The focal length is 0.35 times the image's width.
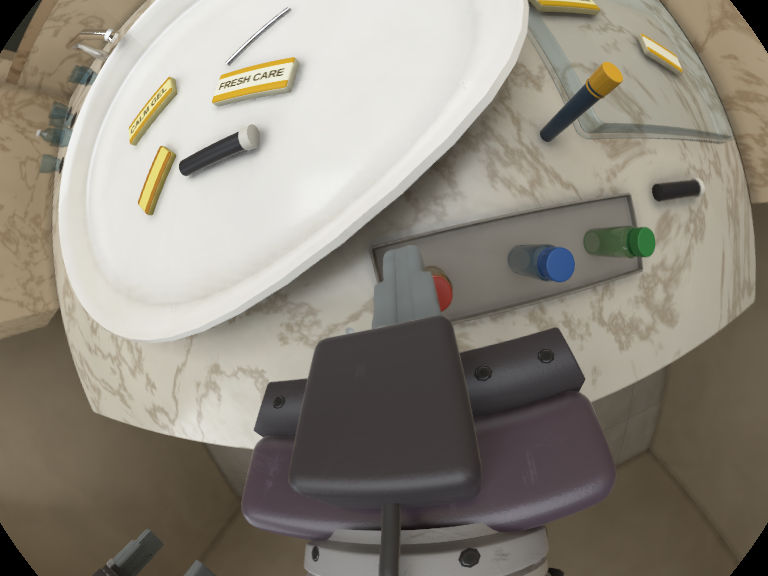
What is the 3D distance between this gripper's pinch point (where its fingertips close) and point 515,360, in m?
0.101

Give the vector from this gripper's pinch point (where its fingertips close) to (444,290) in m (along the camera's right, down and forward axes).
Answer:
(0.025, 0.013, 0.011)

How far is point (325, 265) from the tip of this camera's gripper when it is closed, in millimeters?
137

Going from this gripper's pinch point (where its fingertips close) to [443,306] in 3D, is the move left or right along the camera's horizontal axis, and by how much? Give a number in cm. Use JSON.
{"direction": "right", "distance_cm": 2.5}

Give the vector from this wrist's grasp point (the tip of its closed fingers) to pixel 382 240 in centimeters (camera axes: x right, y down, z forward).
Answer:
(-1.4, -3.4, 10.3)

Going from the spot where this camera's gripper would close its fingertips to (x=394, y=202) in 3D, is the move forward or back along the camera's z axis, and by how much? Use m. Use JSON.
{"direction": "forward", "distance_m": 0.096}

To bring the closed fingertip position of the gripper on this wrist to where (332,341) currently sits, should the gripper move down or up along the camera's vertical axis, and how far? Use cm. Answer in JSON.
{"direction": "down", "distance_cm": 2.4}

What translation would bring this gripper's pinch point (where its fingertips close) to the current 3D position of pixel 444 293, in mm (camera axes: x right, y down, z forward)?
(25, 15, 12)

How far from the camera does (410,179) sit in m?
0.164

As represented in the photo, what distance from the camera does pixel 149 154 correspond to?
0.284m

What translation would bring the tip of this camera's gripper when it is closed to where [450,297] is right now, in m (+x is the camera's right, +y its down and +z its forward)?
(0.029, 0.018, 0.011)

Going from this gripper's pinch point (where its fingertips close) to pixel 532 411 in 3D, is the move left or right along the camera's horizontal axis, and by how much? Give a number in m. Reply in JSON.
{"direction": "right", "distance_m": 0.021}

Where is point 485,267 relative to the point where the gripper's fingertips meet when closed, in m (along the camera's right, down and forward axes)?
(0.083, -0.008, 0.088)

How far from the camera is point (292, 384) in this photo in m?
0.080

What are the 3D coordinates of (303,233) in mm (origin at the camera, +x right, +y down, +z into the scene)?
(-80, -54, 257)

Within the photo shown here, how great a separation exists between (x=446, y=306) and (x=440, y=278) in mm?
18

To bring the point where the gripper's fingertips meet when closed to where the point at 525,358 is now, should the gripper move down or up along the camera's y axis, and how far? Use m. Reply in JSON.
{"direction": "down", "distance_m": 0.030}

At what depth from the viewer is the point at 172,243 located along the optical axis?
0.292 meters
